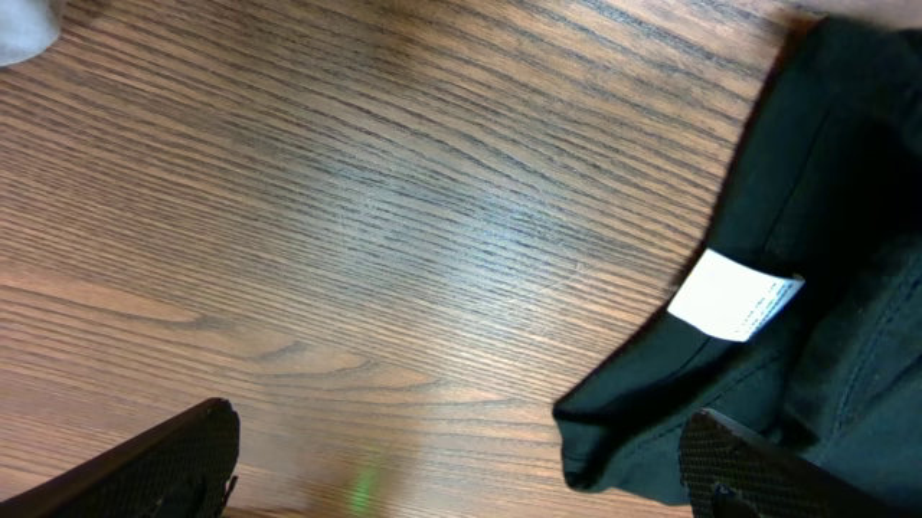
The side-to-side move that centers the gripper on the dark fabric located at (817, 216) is 4.1 inches to the right.
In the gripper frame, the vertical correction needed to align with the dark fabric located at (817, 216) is 0.9 inches up.
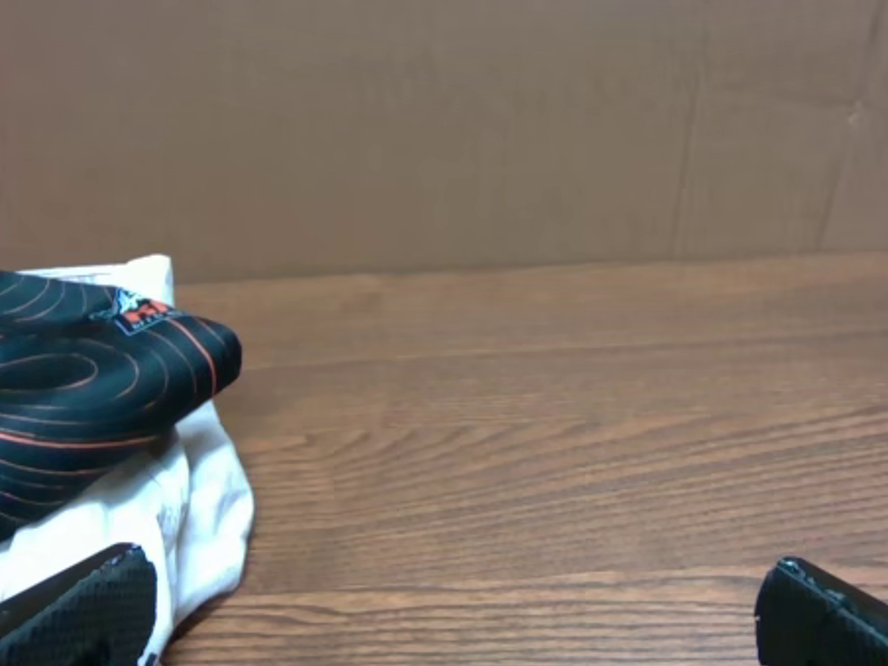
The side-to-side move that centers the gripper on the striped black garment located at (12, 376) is 7.4 inches to the left.
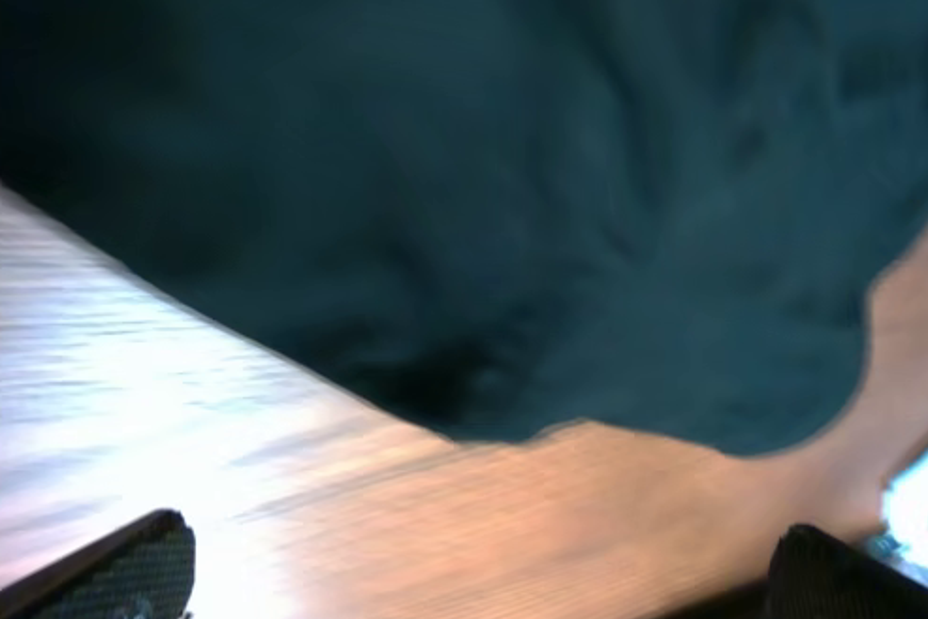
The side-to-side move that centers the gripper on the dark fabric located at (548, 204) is 0.7 inches to the right.
